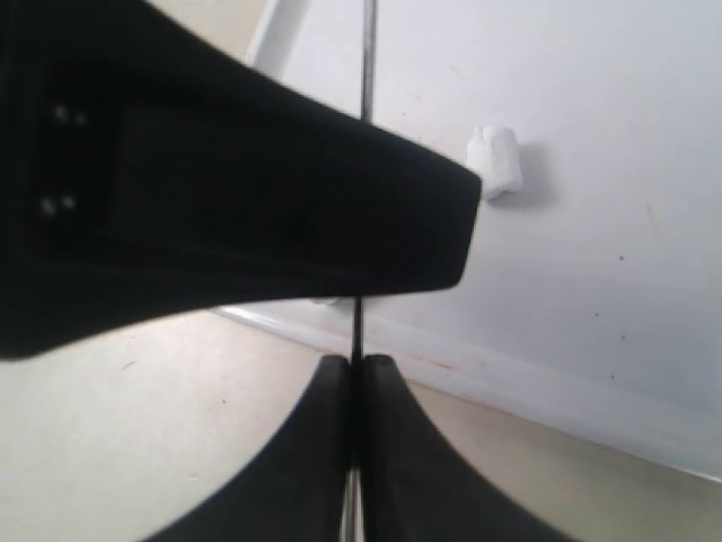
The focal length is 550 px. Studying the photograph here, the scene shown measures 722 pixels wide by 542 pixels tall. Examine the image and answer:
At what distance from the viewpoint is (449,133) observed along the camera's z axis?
0.232 meters

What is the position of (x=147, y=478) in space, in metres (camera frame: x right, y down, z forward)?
(-0.089, 0.097, 0.235)

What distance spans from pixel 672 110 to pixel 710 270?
61 mm

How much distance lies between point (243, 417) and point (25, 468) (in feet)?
0.379

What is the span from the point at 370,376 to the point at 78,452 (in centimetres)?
20.6

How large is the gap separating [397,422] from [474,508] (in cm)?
2.4

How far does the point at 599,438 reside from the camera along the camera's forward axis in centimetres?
17.8

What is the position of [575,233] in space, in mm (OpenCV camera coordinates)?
(79, -5, 203)

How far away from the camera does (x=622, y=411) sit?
18.0 cm

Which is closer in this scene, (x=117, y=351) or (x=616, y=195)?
(x=616, y=195)

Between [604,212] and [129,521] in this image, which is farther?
[129,521]

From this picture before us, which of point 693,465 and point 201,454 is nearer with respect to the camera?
point 693,465

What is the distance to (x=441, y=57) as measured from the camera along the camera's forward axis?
0.804 feet

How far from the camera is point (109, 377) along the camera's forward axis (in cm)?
25.8

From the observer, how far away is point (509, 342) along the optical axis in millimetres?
199

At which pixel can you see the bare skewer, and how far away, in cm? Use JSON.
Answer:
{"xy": [367, 58], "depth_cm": 25.6}

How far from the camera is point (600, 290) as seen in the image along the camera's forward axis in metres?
0.194

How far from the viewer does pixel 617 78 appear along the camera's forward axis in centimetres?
21.5
